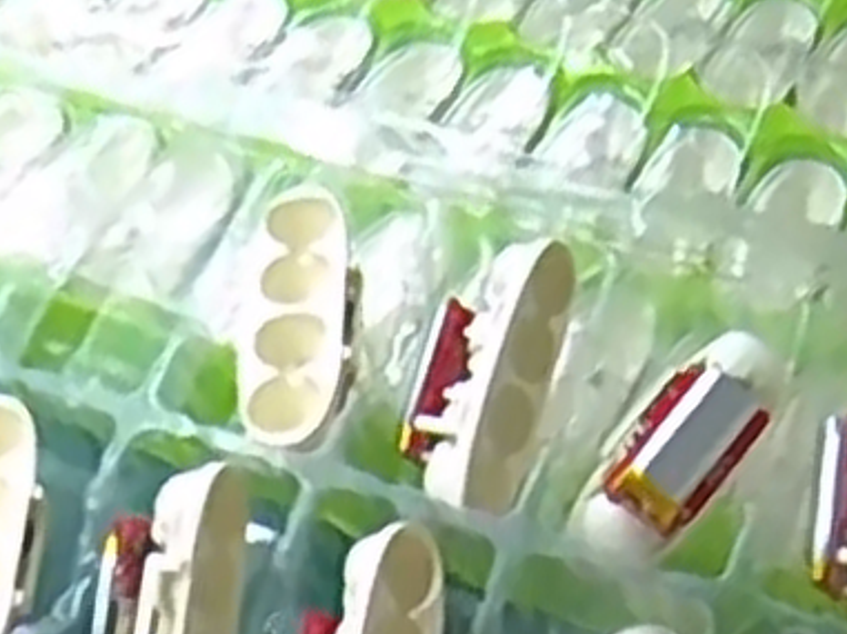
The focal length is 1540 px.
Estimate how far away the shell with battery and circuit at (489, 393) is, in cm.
33.2
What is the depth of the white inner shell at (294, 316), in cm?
34.3
